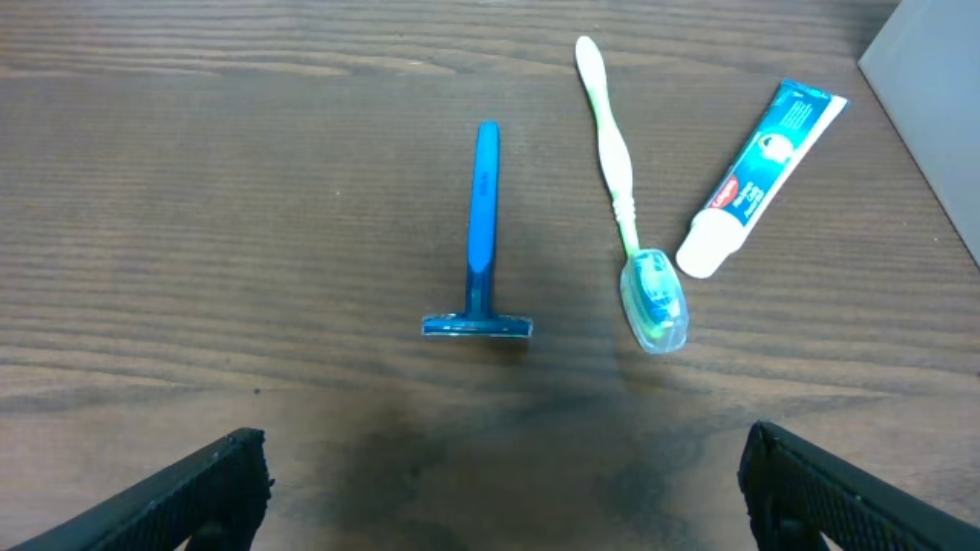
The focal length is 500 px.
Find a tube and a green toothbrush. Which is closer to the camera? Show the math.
Tube: at (804, 109), depth ≈ 24.0 cm
Green toothbrush: at (654, 305), depth ≈ 18.4 cm
Depths: 18.4 < 24.0
Closer to the camera: green toothbrush
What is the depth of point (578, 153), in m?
0.247
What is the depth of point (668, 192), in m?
0.234
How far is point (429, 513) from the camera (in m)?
0.167
